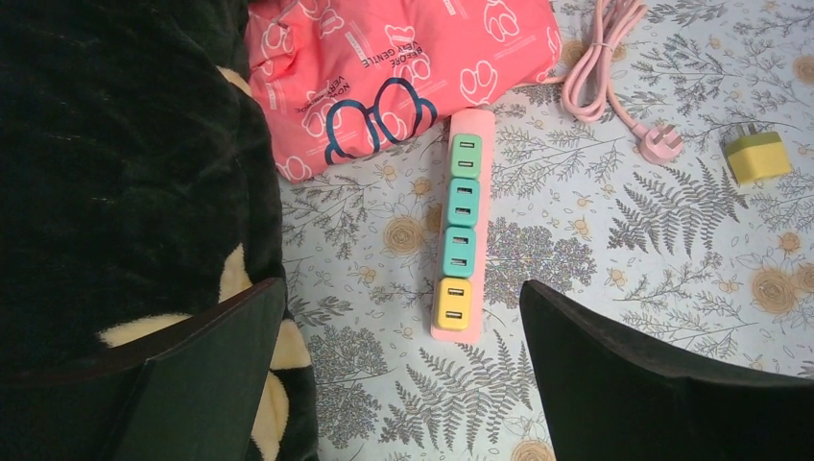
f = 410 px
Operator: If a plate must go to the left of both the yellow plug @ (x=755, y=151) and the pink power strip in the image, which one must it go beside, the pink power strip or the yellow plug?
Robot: The pink power strip.
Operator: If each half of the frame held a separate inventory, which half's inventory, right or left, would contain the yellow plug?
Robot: Right.
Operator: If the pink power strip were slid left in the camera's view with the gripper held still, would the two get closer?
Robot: Yes.
